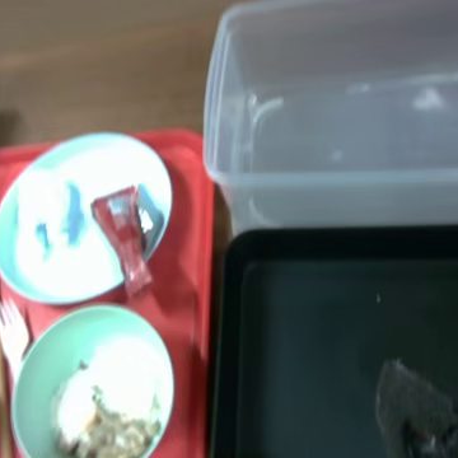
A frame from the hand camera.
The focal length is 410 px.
Prompt: Is more or less of the plate at column 103, row 163 found on the photo's left half than on its right half?
Response: more

Prompt: Swinging the camera right or left would put the plate at column 103, row 163 farther from the centre of view. Which is it?
Response: right

